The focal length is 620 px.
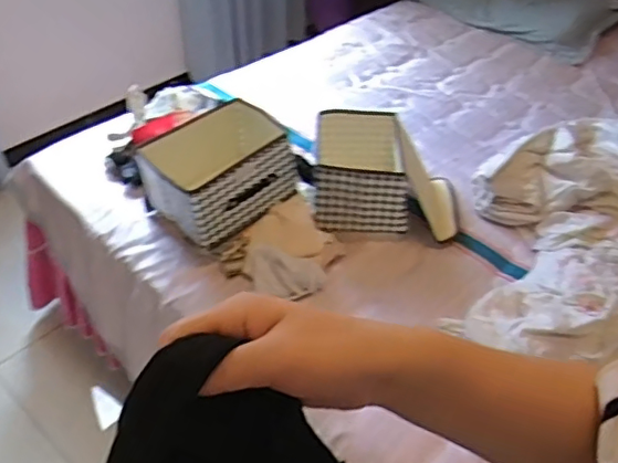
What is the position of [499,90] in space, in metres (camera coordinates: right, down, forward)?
(0.594, -0.442, 1.917)

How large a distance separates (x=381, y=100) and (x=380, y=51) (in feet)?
0.915

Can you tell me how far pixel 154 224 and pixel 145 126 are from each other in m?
0.288

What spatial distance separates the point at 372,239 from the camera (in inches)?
52.32

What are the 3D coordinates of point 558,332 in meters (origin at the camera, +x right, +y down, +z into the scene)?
(0.430, 0.173, 1.053)

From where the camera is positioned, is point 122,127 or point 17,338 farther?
point 17,338

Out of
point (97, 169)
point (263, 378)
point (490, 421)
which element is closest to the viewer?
point (263, 378)

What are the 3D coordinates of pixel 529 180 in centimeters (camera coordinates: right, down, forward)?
(49.2, -11.4, 137.2)

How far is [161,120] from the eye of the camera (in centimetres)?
147.4

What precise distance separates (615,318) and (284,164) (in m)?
0.688

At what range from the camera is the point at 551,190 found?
4.451ft

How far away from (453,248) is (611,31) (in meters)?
1.439

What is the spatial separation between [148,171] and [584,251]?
895 mm

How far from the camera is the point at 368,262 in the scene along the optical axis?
1262mm

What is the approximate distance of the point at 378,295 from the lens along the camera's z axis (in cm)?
122.3

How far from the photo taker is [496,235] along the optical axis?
1372 mm

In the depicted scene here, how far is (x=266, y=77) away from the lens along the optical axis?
1852 millimetres

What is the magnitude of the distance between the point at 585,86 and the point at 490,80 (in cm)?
31.6

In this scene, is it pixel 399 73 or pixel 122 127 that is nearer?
pixel 122 127

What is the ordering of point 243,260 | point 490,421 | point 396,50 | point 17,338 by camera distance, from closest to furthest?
point 490,421, point 243,260, point 17,338, point 396,50

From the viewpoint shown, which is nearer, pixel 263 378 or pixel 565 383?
pixel 263 378

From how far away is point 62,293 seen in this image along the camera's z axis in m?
1.694

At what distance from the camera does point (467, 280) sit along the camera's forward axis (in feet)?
4.170
